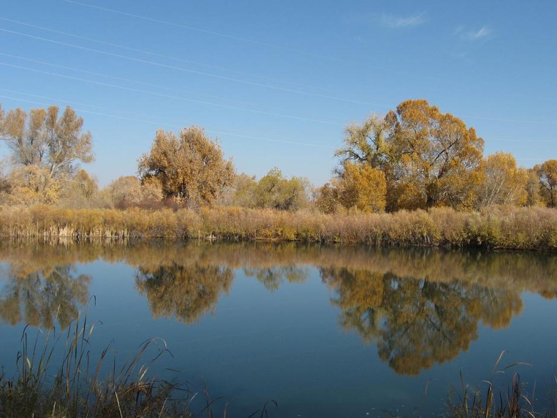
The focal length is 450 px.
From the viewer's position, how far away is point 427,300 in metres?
10.2

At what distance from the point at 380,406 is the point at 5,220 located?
76.8 feet

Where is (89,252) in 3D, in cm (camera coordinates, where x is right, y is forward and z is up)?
(-733, 1776, -168)

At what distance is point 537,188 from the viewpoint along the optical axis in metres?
40.1

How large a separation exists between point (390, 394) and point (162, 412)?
2.56m

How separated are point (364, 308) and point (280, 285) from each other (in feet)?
11.1

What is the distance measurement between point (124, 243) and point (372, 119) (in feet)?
60.7

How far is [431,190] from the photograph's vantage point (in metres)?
27.8

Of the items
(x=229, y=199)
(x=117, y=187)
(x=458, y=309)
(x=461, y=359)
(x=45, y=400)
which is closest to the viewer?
(x=45, y=400)

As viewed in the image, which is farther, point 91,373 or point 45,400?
point 91,373

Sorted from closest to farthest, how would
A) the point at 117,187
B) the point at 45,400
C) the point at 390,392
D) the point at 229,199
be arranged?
the point at 45,400 → the point at 390,392 → the point at 229,199 → the point at 117,187

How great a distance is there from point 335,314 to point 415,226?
14.0m

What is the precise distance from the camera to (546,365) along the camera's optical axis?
20.0 feet

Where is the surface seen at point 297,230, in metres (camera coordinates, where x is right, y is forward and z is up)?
(1.03, 24.41, -1.14)

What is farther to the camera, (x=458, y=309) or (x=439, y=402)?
(x=458, y=309)

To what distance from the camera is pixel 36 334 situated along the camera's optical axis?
706 centimetres

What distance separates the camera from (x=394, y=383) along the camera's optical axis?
5.51m

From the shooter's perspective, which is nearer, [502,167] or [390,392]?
[390,392]

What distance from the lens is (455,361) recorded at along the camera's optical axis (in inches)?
248

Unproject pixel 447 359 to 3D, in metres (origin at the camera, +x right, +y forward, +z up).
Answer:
(2.37, 6.37, -2.12)

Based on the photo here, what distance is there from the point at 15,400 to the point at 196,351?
2742mm

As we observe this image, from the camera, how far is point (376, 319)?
28.0 feet

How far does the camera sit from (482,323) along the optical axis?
8291 millimetres
